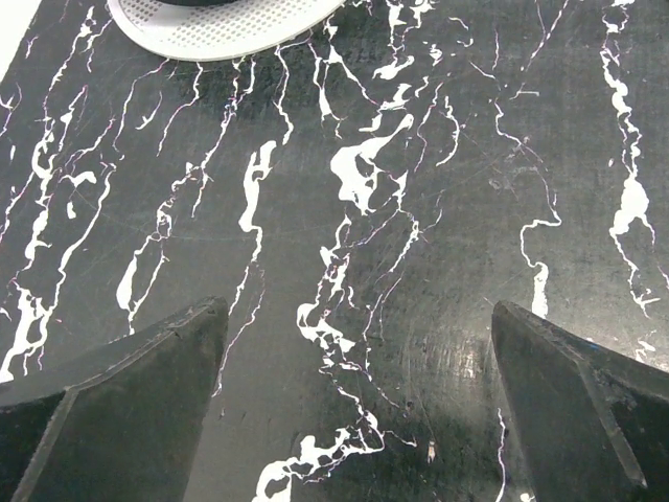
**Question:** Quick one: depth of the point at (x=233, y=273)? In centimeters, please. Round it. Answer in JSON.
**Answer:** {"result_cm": 22}

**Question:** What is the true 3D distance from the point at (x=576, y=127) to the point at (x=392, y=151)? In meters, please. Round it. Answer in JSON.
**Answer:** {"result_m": 0.09}

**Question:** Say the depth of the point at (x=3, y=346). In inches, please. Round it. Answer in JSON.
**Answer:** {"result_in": 10}

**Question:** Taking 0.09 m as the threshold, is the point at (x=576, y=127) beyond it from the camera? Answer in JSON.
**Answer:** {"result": true}

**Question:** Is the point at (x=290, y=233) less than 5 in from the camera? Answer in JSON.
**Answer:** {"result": false}

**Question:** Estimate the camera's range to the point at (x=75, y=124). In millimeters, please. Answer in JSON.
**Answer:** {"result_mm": 287}

